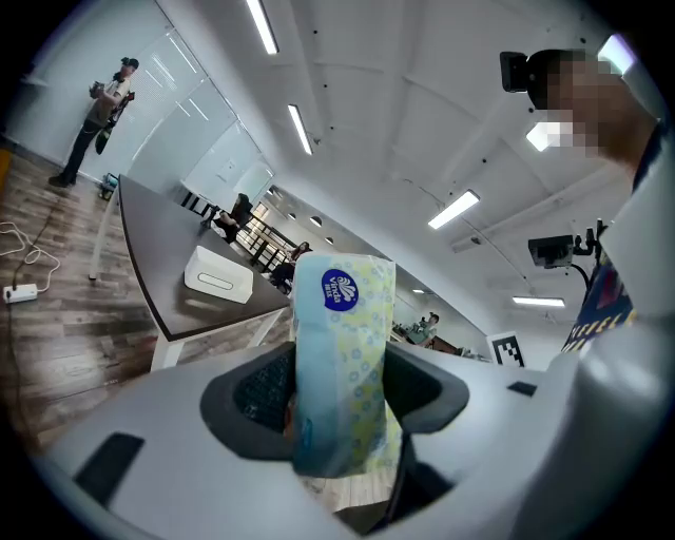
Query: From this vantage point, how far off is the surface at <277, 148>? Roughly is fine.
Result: Roughly 342 cm from the viewpoint.
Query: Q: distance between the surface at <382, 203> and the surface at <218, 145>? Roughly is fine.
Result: About 392 cm, straight-line.
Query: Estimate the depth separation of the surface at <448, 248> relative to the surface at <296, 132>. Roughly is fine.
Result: Looks like 50 cm.
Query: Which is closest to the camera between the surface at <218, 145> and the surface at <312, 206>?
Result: Closer: the surface at <218, 145>
